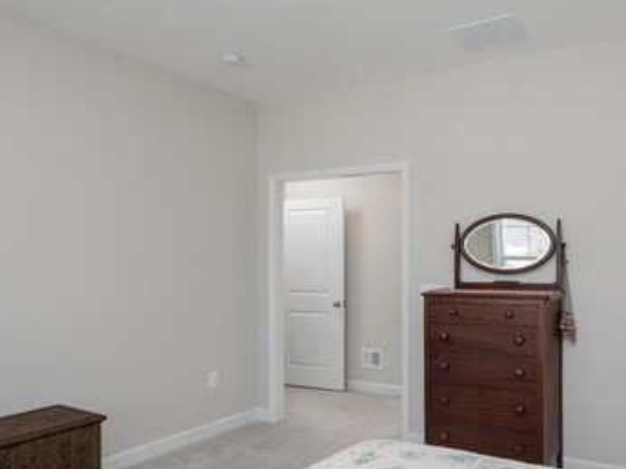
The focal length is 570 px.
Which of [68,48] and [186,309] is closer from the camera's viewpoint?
[68,48]

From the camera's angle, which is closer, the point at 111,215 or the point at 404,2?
the point at 404,2

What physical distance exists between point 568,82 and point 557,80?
68 millimetres

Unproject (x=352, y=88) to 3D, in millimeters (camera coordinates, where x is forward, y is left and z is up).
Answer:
(4242, -306, 1086)

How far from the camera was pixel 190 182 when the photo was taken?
13.9 feet

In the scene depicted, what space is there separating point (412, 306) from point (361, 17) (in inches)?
75.3

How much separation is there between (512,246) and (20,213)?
9.27ft

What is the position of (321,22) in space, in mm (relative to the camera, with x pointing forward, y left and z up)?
(3164, -59, 1161)

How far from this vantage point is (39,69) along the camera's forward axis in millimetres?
3413

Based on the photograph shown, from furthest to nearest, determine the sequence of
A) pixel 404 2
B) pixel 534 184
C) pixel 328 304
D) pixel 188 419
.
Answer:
pixel 328 304
pixel 188 419
pixel 534 184
pixel 404 2

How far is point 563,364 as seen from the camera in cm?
325

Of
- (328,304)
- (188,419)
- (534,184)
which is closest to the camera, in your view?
(534,184)

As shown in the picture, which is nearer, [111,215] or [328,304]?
[111,215]

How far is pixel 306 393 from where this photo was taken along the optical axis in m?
5.66

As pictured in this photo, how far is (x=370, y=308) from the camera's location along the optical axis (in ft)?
18.6

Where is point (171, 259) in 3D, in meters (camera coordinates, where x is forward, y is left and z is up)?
(4.12, 0.96, -0.18)

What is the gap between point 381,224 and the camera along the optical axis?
221 inches

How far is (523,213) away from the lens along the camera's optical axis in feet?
11.3

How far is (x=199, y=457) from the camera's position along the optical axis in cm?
388

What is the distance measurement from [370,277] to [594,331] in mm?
2747

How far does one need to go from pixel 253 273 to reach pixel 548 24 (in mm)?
2894

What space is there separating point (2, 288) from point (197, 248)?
1338mm

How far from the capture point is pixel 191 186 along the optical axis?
427 cm
